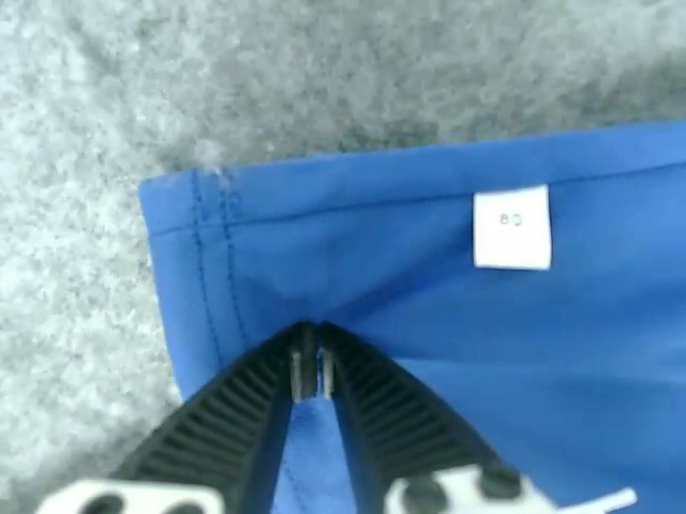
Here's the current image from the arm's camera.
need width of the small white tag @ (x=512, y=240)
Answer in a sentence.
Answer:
Side to side, the width of the small white tag @ (x=512, y=240) is about 0.016 m.
